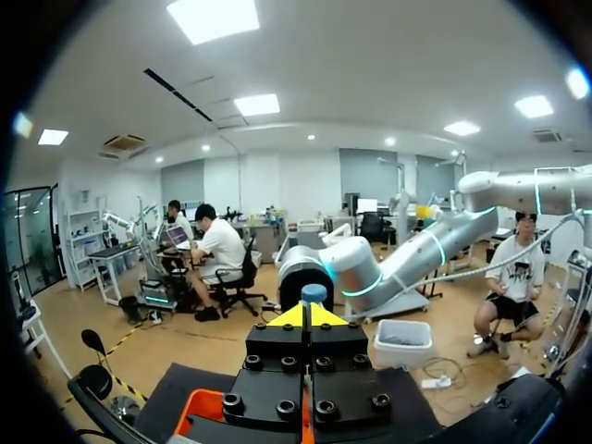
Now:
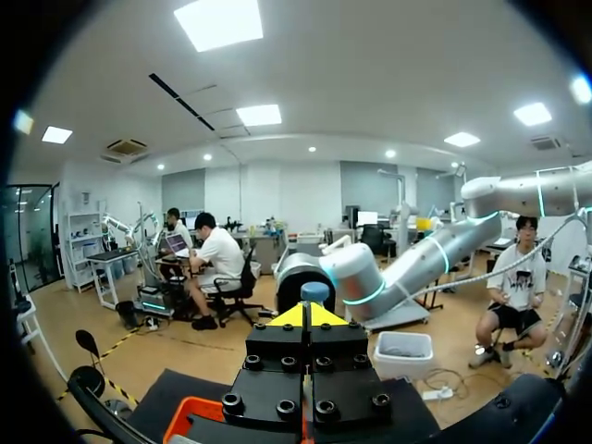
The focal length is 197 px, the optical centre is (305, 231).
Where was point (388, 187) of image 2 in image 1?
[387, 174]
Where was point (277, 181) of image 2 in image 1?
[276, 170]
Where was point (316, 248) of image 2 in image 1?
[317, 236]
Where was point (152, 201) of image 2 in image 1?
[151, 194]
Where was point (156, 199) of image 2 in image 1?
[156, 192]
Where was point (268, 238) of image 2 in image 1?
[268, 227]
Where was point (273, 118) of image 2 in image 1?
[271, 108]
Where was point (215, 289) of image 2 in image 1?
[217, 280]
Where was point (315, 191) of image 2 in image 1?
[315, 179]
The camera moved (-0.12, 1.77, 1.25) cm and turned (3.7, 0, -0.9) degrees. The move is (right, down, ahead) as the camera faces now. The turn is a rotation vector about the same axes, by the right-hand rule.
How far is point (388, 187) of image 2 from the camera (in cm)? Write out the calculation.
Same point in image 1: (387, 174)
Lens distortion: too large to triangulate
Estimated depth ≈ 511.8 cm
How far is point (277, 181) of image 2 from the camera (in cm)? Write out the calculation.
Same point in image 1: (276, 170)
Lens distortion: small
With the camera's turn undone = (276, 170) rotated by (-3.7, 0, 0.9) degrees = (277, 183)
Shift in y = 183 - 181 = 2 px, too small to triangulate
Estimated depth ≈ 464.1 cm
